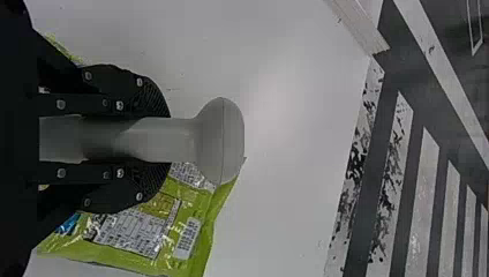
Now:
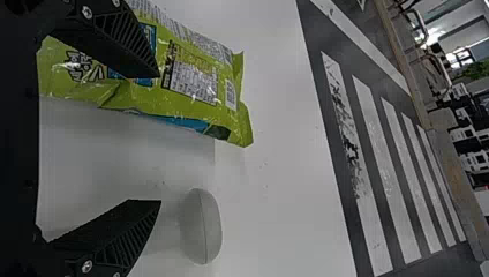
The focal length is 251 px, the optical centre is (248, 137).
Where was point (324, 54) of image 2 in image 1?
[400, 96]
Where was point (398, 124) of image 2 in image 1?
[457, 196]
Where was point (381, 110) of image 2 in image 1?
[442, 174]
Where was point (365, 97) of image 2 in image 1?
[429, 155]
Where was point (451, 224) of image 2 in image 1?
out of view
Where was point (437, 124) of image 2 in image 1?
out of view
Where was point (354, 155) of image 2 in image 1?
[387, 215]
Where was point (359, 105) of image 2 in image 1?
[417, 162]
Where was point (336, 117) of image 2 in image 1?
[383, 168]
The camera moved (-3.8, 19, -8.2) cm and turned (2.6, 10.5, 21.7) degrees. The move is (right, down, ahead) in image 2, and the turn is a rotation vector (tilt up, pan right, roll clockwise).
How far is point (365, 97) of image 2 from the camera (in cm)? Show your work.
In image 1: (429, 155)
Lens distortion: small
With the camera's turn undone = (429, 155) rotated by (-2.6, -10.5, -21.7) degrees = (364, 111)
Parallax in y = 111 - 97 = 14 px
Pixels from centre = 111 - 137 = -26 px
Depth = (focal length · move down - pixels from centre · move ahead) / parallax = (251 · 19 - (-26) · (-8.2)) / 14 = (4769 - 213.2) / 14 = 4555.8 / 14 = 325.4 cm
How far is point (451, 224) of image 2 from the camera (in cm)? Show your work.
In image 1: out of view, so can't triangulate
Depth by eye ≈ 423.2 cm
